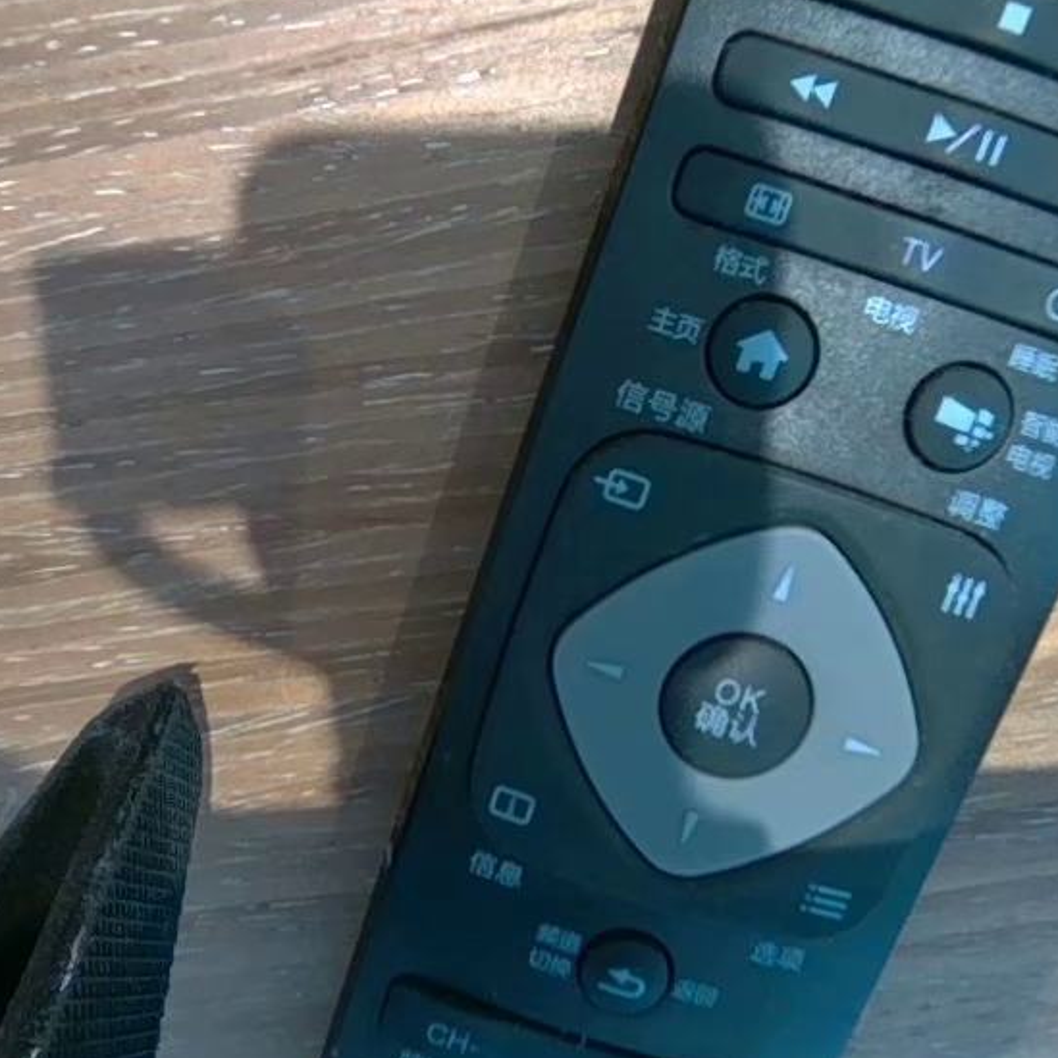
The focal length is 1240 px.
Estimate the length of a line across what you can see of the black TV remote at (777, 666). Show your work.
True span ≈ 4.8 cm
Opposite edges: (494, 543), (980, 755)
Apparent span = sqrt((980 - 494)^2 + (755 - 543)^2) = 530 px
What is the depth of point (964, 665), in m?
0.109
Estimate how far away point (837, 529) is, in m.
0.107
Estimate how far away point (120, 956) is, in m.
0.083
